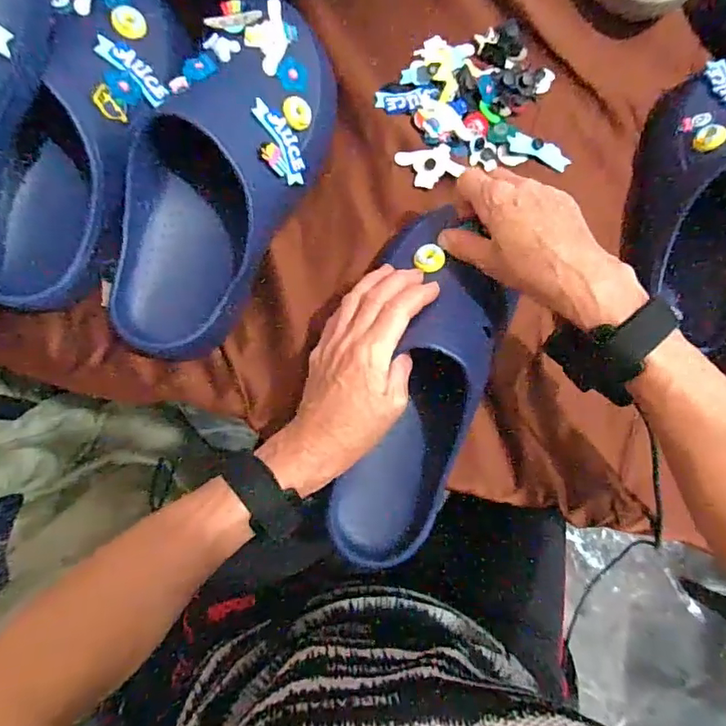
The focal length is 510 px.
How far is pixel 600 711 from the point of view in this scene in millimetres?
936

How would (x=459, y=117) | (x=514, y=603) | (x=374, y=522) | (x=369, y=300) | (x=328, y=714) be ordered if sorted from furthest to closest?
(x=514, y=603)
(x=459, y=117)
(x=374, y=522)
(x=369, y=300)
(x=328, y=714)

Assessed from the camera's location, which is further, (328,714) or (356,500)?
(356,500)

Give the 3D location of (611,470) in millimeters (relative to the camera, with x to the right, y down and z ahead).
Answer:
(217, 93, 424)

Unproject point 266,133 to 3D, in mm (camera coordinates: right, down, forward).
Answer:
(-70, -173, 398)

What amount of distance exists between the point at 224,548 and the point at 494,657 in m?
0.230

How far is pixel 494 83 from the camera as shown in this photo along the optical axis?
1.526 ft

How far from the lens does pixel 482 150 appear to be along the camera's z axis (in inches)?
18.27

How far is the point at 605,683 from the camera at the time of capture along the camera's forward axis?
95.0 centimetres

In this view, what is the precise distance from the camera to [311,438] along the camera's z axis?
0.343 m

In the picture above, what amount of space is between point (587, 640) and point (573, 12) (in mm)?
1023

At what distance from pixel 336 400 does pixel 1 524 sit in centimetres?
78.5

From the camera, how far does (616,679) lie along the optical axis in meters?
0.956

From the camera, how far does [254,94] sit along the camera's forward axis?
0.402 metres

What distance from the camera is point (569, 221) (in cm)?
32.8

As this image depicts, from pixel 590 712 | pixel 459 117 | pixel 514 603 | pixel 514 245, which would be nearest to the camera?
pixel 514 245

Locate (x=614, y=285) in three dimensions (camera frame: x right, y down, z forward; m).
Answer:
(0.154, -0.046, 0.299)

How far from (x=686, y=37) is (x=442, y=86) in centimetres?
25.4

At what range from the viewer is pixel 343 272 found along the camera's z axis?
45.8cm

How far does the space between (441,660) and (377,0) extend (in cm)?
55.5

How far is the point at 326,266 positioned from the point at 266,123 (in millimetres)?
121

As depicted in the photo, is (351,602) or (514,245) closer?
(514,245)

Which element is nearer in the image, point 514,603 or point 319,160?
point 319,160
